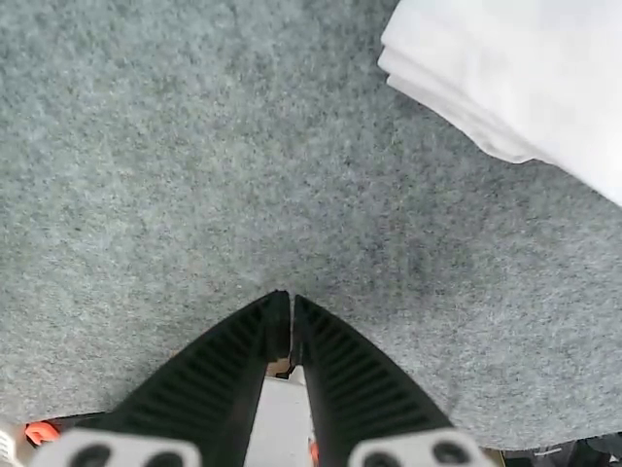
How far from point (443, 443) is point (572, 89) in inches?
4.54

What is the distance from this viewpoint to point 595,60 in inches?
5.15

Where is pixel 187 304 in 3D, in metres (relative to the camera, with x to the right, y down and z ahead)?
(-0.070, 0.037, 0.231)

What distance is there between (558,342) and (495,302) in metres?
0.046

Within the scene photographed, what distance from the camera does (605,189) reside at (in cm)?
15.4

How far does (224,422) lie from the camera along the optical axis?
0.087 metres

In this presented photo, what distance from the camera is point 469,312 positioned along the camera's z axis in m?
0.221

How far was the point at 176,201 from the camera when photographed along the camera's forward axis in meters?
0.195

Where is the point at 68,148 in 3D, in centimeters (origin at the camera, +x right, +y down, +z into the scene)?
(-10.5, -3.6, 18.4)

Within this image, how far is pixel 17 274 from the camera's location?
0.226 metres

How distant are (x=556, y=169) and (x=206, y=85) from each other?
0.465 ft

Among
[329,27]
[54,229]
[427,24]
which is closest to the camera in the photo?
[427,24]

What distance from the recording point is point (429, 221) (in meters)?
0.194

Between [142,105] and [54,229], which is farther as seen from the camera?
[54,229]

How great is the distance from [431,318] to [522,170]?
0.286ft

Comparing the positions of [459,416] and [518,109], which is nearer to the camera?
[518,109]

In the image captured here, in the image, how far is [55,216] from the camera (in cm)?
20.4

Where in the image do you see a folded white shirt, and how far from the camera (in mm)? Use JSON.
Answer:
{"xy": [515, 79], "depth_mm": 134}
